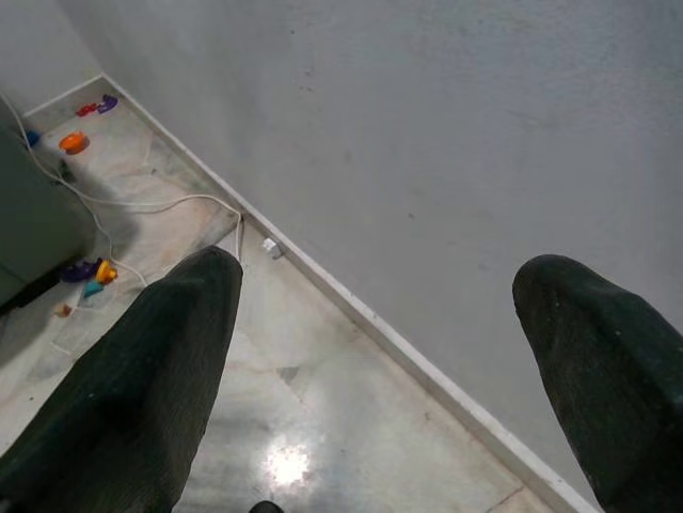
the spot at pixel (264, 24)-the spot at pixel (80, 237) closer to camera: spot at pixel (264, 24)
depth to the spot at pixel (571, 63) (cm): 21.1
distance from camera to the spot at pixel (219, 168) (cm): 98.8
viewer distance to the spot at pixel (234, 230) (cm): 103.1
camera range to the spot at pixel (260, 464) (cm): 73.4
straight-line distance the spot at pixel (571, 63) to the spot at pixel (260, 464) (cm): 73.5
